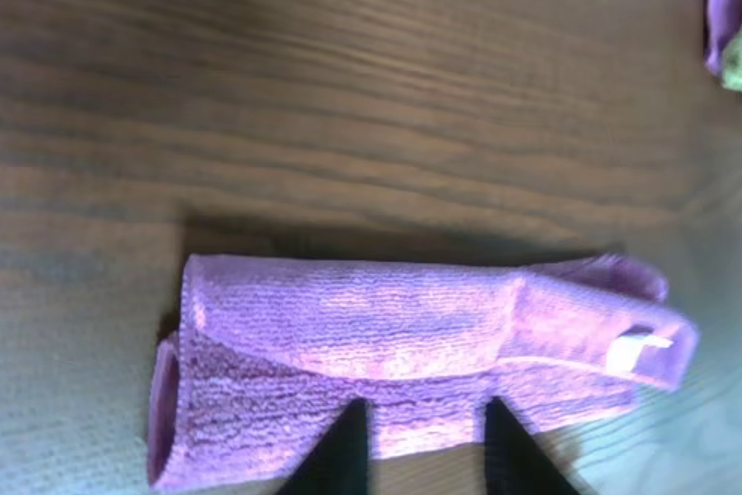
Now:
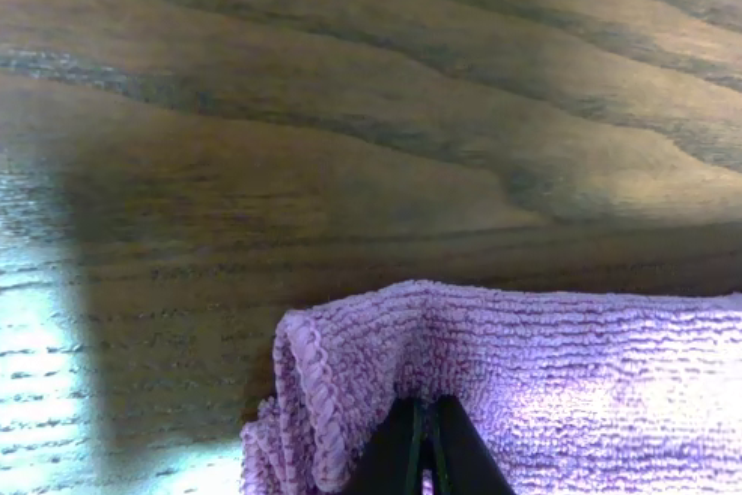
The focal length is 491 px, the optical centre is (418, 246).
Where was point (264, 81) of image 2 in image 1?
[149, 204]
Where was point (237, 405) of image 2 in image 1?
[140, 361]
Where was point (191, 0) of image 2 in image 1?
[116, 174]
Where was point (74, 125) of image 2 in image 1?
[62, 229]
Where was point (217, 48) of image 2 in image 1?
[127, 192]
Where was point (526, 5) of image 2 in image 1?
[272, 162]
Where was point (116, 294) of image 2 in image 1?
[78, 305]
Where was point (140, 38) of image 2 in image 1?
[93, 190]
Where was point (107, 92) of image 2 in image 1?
[77, 214]
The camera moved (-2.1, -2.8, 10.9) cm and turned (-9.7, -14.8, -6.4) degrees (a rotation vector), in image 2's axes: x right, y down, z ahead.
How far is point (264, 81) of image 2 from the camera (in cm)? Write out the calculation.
In image 1: (149, 204)
Lens distortion: small
With the camera's turn undone = (149, 204) rotated by (9.7, 14.8, 6.4) degrees = (301, 105)
Disparity in x = 301 - 264 = 37 px
Pixels from centre = 301 - 418 = -117 px
Depth = (focal length · move right - pixels from centre · move ahead) / disparity = (491 · (-2.1) - (-117) · 10.9) / 37 = (-1031.1 - (-1275.3)) / 37 = 244.2 / 37 = 6.6 cm
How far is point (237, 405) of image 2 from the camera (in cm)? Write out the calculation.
In image 1: (140, 361)
Lens distortion: small
With the camera's turn undone = (140, 361) rotated by (9.7, 14.8, 6.4) degrees = (287, 247)
Disparity in y = 247 - 405 = -158 px
Pixels from centre = 247 - 246 = 1 px
Depth = (focal length · move down - pixels from centre · move ahead) / disparity = (491 · (-2.8) - 1 · 10.9) / (-158) = (-1374.8 - 10.9) / (-158) = -1385.7 / (-158) = 8.8 cm
